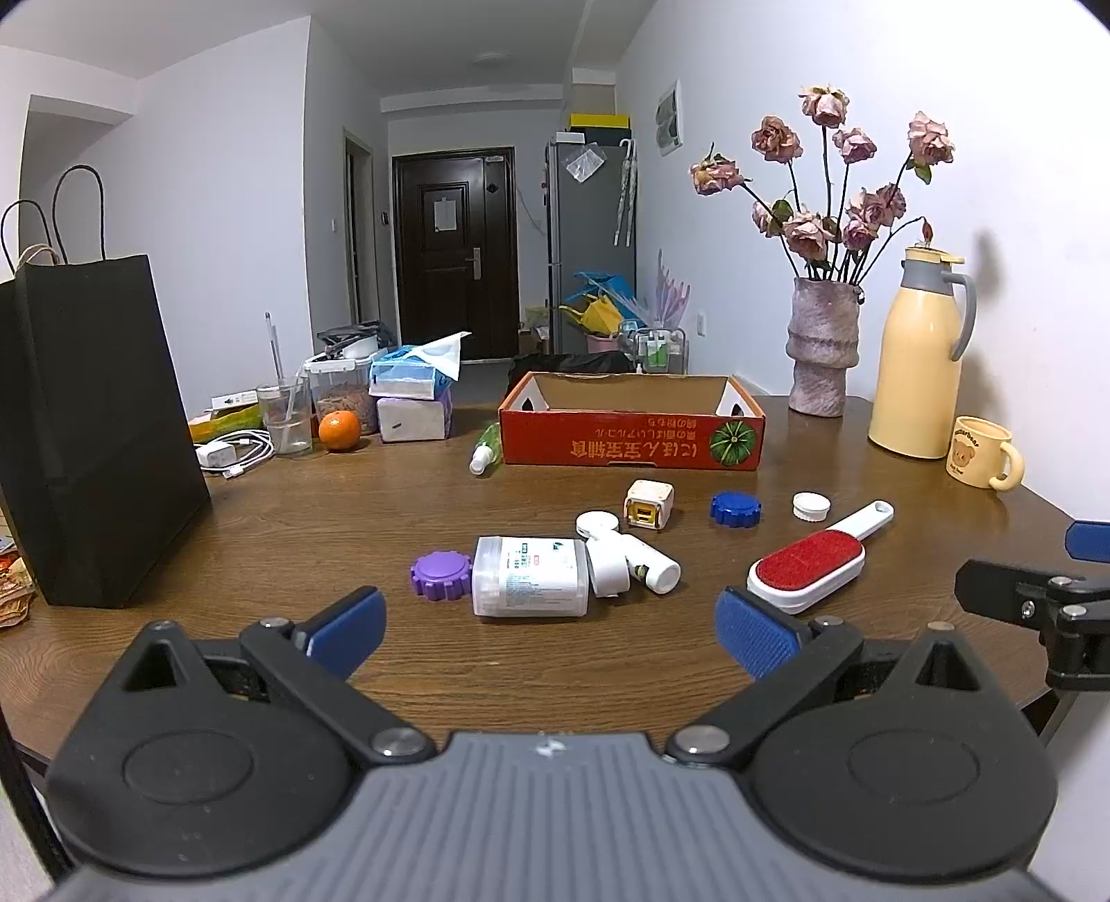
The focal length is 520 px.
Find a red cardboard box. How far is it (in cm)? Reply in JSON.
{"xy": [631, 429], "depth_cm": 61.8}
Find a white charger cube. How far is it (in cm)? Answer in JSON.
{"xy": [648, 505], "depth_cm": 49.2}
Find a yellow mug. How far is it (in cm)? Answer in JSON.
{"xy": [982, 452], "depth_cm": 52.6}
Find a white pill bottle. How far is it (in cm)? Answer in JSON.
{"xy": [528, 574], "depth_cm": 36.2}
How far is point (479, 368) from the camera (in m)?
4.589
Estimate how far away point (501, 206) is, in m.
4.498
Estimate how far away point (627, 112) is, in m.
2.932
